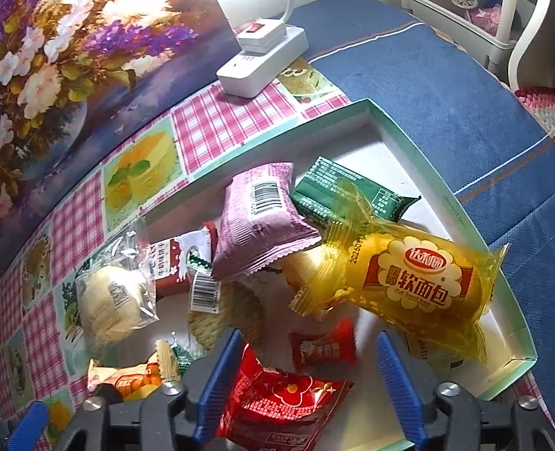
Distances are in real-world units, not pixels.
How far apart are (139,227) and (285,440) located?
0.599ft

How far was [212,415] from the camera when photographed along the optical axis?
0.234ft

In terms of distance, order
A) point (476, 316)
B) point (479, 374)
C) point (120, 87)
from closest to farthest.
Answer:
point (476, 316)
point (479, 374)
point (120, 87)

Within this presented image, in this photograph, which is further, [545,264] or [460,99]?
[460,99]

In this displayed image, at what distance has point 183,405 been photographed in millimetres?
69

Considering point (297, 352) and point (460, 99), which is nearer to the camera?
point (297, 352)

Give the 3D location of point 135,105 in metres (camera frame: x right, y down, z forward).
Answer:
(-0.186, -0.159, 0.317)

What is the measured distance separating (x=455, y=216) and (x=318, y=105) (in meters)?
0.166

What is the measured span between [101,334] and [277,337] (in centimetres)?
13.6

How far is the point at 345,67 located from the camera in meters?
0.279

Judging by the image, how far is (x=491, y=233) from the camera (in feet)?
0.564

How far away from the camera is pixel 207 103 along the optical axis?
31.6 centimetres

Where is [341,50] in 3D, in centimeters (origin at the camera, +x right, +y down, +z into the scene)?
(7.1, -21.5, 29.5)

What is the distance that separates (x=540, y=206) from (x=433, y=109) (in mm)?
134

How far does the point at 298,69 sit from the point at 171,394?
1.081 ft

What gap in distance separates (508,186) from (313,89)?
210 millimetres

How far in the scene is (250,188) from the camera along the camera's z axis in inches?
7.19

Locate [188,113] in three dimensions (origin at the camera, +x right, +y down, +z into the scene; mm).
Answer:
(-110, -138, 319)

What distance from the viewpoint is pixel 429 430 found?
0.172 feet

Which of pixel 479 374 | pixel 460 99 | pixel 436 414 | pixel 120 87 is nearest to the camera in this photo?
pixel 436 414

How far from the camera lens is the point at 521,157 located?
185 millimetres

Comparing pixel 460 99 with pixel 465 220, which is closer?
pixel 465 220

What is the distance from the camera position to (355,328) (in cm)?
17.5
